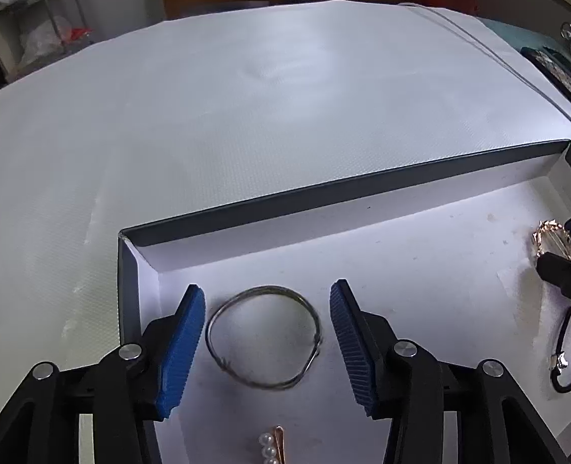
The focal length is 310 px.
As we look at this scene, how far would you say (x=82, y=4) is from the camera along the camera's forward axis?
669 millimetres

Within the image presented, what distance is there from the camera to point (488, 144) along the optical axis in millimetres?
201

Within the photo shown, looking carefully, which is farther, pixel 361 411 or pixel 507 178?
pixel 507 178

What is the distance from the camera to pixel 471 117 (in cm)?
21.7

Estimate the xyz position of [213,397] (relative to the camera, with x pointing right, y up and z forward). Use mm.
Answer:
(-30, -71, 117)

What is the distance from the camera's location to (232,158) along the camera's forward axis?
0.614 ft

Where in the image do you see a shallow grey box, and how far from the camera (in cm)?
(320, 190), 12.6 cm

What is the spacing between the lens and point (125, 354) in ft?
0.233

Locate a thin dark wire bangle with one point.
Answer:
(264, 338)

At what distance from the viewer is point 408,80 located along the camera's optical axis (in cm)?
23.8

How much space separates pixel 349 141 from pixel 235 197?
0.084 meters

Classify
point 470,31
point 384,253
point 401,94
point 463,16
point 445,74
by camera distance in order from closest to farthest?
1. point 384,253
2. point 401,94
3. point 445,74
4. point 470,31
5. point 463,16

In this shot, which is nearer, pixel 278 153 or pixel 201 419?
pixel 201 419

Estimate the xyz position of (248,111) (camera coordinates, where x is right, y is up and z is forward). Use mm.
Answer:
(-26, 87, 211)

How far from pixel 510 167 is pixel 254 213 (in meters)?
0.162

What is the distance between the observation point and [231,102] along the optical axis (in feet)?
0.708

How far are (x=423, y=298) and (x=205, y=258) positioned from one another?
107 millimetres

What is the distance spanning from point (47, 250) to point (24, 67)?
913 millimetres

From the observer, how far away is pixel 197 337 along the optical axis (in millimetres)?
104
